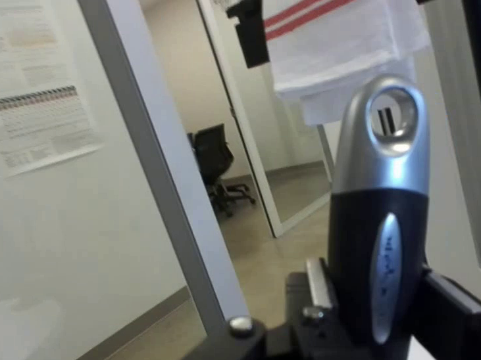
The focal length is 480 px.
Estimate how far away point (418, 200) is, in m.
0.140
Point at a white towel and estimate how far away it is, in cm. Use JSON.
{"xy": [343, 41], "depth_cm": 49.8}
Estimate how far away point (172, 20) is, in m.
4.055
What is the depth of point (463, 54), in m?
1.575
